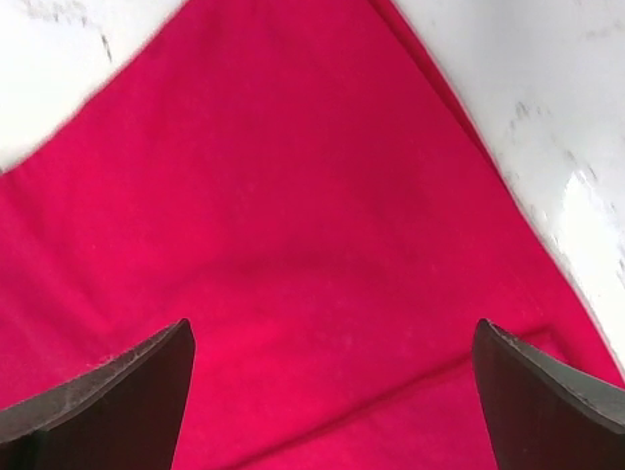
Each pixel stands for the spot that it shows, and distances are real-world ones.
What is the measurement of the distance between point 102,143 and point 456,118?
0.521 feet

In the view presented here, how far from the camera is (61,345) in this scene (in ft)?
0.94

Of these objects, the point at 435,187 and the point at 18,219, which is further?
the point at 18,219

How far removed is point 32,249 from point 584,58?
265mm

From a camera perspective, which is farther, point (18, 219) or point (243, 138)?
point (18, 219)

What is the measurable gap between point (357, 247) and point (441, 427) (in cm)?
9.0

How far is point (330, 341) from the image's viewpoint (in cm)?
23.4

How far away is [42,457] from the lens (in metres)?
0.07

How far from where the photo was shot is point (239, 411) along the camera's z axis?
26.0 cm

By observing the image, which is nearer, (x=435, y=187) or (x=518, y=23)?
(x=518, y=23)

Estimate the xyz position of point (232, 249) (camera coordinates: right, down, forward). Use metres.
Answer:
(-0.036, 0.007, 0.239)

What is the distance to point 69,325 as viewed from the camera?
28.0 cm

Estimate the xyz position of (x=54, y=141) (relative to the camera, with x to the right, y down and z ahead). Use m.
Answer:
(-0.122, -0.044, 0.256)

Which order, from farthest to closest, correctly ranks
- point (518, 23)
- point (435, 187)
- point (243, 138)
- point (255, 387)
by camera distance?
point (255, 387) → point (243, 138) → point (435, 187) → point (518, 23)

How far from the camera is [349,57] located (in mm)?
203

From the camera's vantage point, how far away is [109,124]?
24.4 cm

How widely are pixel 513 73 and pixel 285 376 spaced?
16.3 centimetres

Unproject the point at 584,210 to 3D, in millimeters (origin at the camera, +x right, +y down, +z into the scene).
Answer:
(101, -9, 189)

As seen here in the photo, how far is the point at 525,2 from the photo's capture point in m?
0.18

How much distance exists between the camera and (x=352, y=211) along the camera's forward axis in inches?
8.55

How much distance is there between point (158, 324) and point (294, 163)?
0.360ft

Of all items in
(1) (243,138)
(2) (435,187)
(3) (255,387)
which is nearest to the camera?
(2) (435,187)

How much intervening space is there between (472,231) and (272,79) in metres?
0.10
